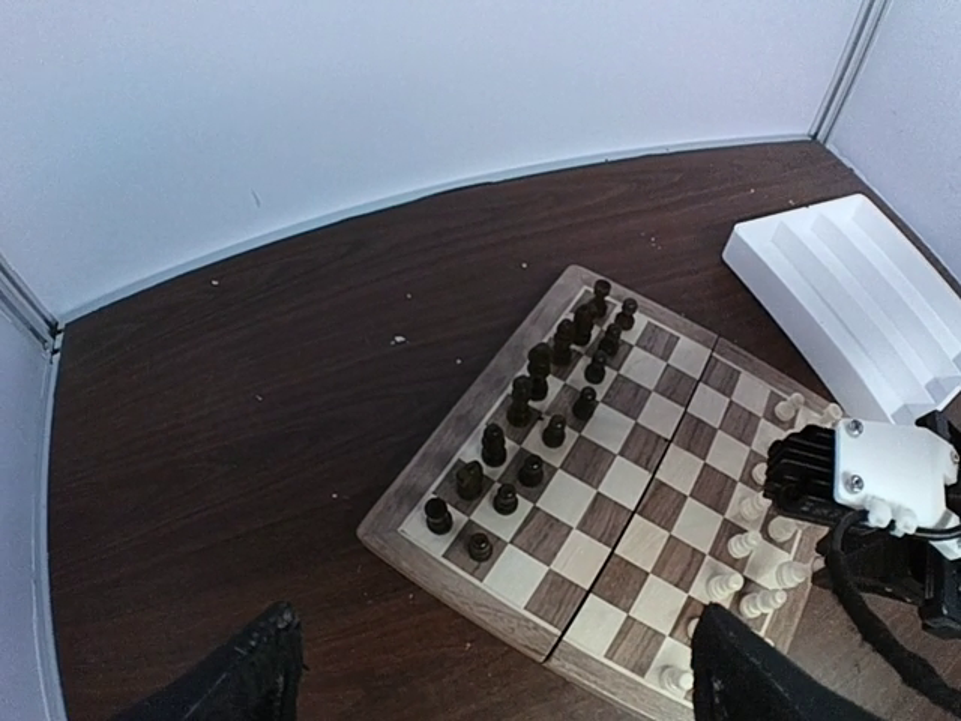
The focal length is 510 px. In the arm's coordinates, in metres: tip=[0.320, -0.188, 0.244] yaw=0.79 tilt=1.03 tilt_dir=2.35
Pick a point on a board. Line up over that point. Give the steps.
Board: at (605, 556)
Where the gripper would land: (491, 667)
Offset right in the image ~ 0.071 m
Offset up in the image ~ 0.068 m
Image right, in the arm's axes = (cos(yaw), sin(yaw)) = (cos(0.79), sin(0.79)) = (0.704, 0.710)
Image up, in the arm's axes = (-sin(yaw), cos(yaw)) = (-0.710, 0.704)
Move = offset right * image right + offset up * image up = 0.071 * (0.704, 0.710) + 0.068 * (-0.710, 0.704) = (0.002, 0.098) m
New position = tip + move = (0.320, -0.188) + (0.002, 0.098) = (0.322, -0.090) m
Length of the move = sqrt(0.002**2 + 0.098**2) = 0.098 m
Lined up already (within 0.02 m)? 0.098 >= 0.02, so no
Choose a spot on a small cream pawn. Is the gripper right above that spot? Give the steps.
Small cream pawn: at (742, 544)
Where the gripper would land: (491, 667)
Offset right in the image ~ 0.164 m
Offset up in the image ~ 0.068 m
Image right, in the arm's axes = (cos(yaw), sin(yaw)) = (cos(0.79), sin(0.79)) = (0.704, 0.710)
Image up, in the arm's axes = (-sin(yaw), cos(yaw)) = (-0.710, 0.704)
Move = offset right * image right + offset up * image up = 0.164 * (0.704, 0.710) + 0.068 * (-0.710, 0.704) = (0.067, 0.164) m
New position = tip + move = (0.320, -0.188) + (0.067, 0.164) = (0.387, -0.024) m
Length of the move = sqrt(0.067**2 + 0.164**2) = 0.177 m
Lined up (within 0.02 m)? 0.177 >= 0.02, so no
